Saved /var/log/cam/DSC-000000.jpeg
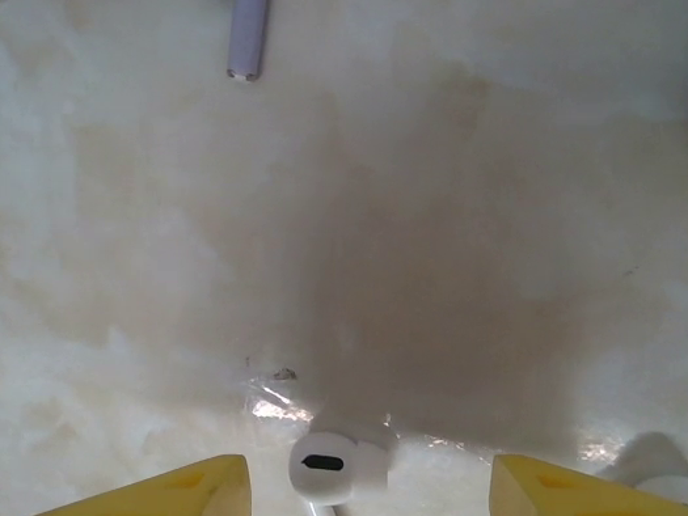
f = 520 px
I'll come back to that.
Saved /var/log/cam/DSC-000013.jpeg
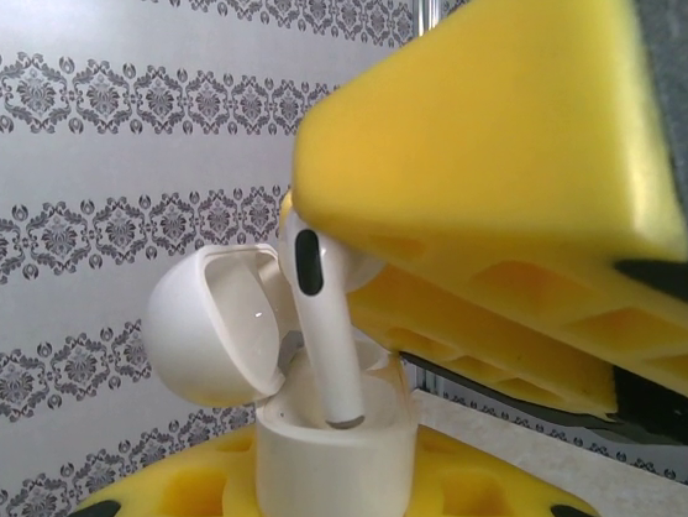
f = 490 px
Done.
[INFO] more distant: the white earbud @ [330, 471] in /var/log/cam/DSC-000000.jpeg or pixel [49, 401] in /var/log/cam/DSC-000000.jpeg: pixel [49, 401] in /var/log/cam/DSC-000000.jpeg
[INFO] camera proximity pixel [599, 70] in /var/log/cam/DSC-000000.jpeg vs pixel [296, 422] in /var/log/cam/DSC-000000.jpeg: pixel [599, 70] in /var/log/cam/DSC-000000.jpeg
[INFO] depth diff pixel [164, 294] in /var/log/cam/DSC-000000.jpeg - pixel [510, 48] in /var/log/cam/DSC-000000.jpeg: 2.4 centimeters
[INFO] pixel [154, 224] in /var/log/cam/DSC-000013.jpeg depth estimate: 53.3 centimeters
